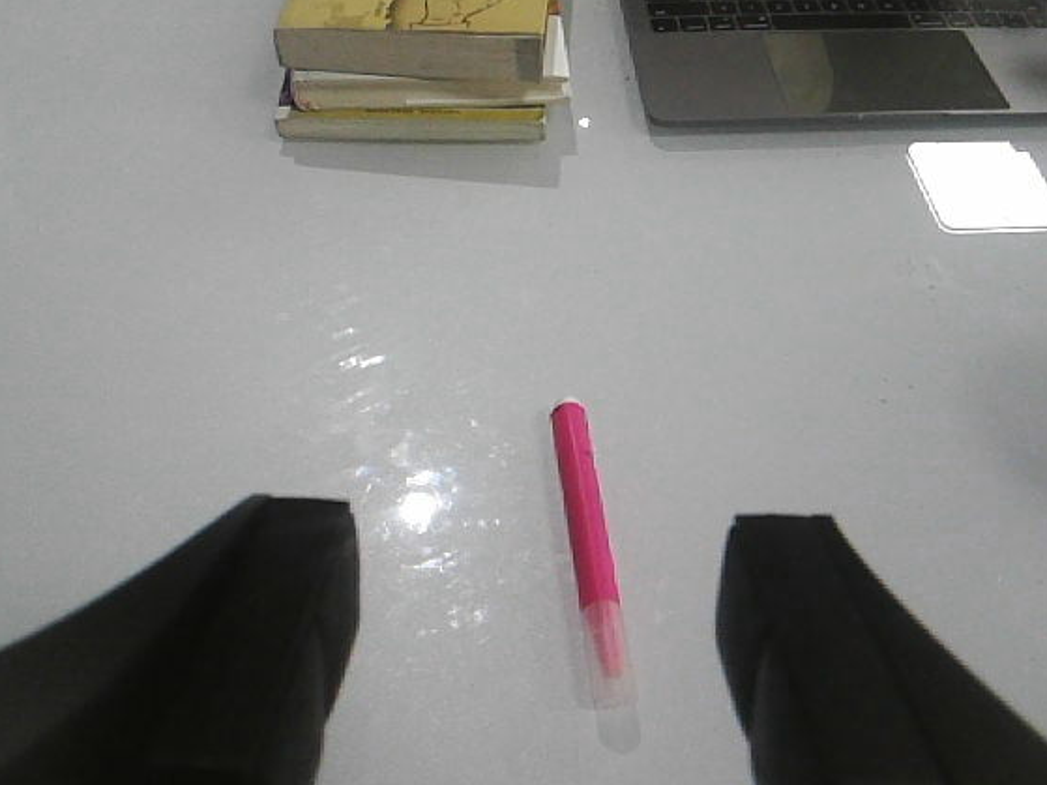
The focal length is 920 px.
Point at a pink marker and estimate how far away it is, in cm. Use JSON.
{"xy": [613, 684], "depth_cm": 33.9}
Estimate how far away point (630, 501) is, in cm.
38.9
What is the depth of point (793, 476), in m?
0.399
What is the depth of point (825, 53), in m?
0.589
